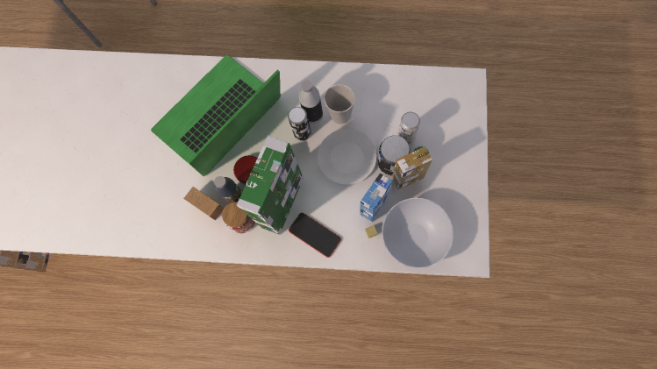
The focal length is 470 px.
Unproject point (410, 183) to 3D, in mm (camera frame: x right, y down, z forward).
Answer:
(241, -2, 1359)

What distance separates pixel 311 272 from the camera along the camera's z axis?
2256mm

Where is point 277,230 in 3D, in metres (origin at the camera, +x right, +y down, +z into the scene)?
(-0.140, 0.129, 1.308)

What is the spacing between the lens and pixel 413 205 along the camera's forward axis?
51.52 inches

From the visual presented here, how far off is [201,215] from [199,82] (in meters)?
0.420

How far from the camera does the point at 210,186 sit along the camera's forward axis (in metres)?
1.406

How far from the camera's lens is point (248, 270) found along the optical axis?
2.278 metres

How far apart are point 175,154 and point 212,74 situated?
10.98 inches

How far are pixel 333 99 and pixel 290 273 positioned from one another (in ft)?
3.657

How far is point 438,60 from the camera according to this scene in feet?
8.271

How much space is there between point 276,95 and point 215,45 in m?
1.386

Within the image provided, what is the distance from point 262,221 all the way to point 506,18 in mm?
2059

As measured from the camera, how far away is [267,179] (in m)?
1.091

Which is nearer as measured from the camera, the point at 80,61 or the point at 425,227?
the point at 425,227

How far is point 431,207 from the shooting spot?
1295 millimetres

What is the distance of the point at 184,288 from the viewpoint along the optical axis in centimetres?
227.3

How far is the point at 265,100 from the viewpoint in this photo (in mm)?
1349

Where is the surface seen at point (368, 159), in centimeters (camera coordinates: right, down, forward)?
(12.0, -7.5, 138.7)

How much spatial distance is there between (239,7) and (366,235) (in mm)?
1863
